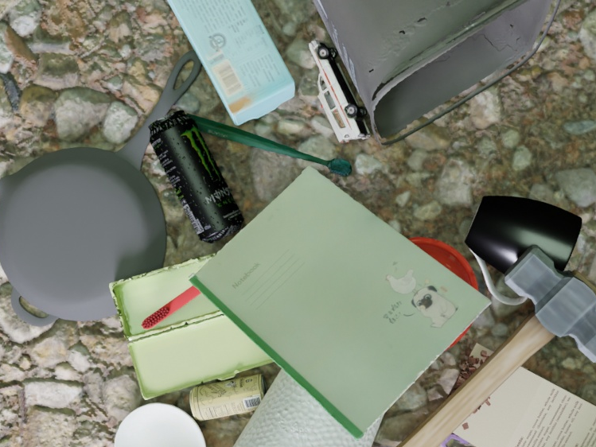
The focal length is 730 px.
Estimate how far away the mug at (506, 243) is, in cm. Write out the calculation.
Edge pixels: (540, 201), (500, 302)
Real size ~ 11.4 cm
Size in the image = sqrt((540 - 500)**2 + (302 - 201)**2) = 109 px
Depth = focal length * real size / size in the image = 730 * 11.4 / 109 = 76.3 cm
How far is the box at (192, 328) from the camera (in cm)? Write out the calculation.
Edge pixels: (142, 396), (271, 359)
Real size ~ 14.5 cm
Size in the image = sqrt((271 - 142)**2 + (396 - 359)**2) = 134 px
Depth = focal length * real size / size in the image = 730 * 14.5 / 134 = 79.0 cm
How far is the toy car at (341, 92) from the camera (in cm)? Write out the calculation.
Edge pixels: (311, 40), (359, 140)
Real size ~ 11.9 cm
Size in the image = sqrt((359 - 311)**2 + (140 - 40)**2) = 111 px
Depth = focal length * real size / size in the image = 730 * 11.9 / 111 = 78.3 cm
